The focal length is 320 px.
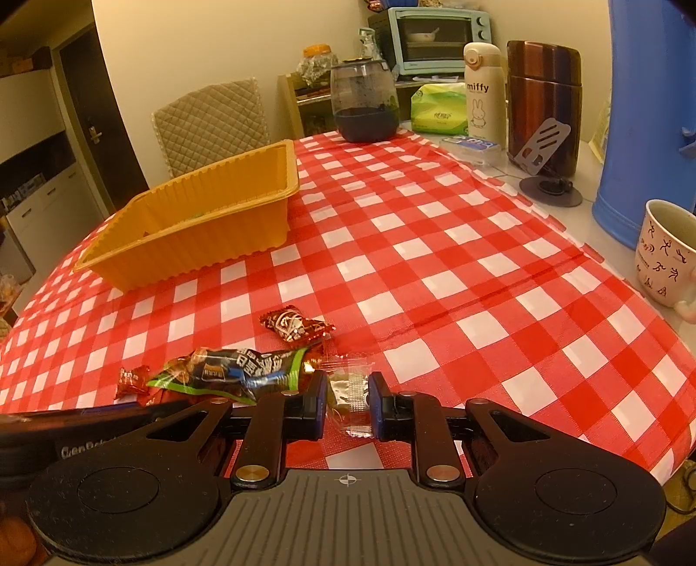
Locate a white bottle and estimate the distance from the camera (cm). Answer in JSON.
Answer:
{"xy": [481, 92], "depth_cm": 40.3}

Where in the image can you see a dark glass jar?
(363, 100)

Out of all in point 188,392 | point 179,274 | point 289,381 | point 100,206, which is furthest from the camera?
point 100,206

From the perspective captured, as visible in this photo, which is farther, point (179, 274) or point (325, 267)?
point (179, 274)

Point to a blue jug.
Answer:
[644,109]

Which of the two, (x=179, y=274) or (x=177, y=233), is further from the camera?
(x=179, y=274)

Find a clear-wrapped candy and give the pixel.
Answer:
(350, 385)

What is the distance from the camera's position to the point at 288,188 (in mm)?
273

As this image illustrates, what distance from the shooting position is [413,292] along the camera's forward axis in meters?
0.246

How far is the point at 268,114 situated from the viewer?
4.058 feet

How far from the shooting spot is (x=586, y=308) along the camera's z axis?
7.89 inches

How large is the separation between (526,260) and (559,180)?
0.631ft

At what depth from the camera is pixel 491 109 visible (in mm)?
416

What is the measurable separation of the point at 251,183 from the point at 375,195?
0.186 meters

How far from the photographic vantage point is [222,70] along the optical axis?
1058 millimetres

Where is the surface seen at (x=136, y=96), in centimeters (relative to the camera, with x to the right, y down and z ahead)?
(-93.6, -90.0, 99.6)

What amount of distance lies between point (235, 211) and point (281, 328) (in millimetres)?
117

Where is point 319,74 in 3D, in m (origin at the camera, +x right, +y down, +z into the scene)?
(-0.106, -0.858, 1.018)

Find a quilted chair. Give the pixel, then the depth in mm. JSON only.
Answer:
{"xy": [209, 126], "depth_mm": 1026}

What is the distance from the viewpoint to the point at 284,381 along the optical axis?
16.2 centimetres

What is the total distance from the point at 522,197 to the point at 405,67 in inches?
39.56

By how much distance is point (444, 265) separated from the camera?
10.44 inches

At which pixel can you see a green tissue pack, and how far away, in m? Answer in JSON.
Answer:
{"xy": [437, 109], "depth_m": 0.537}
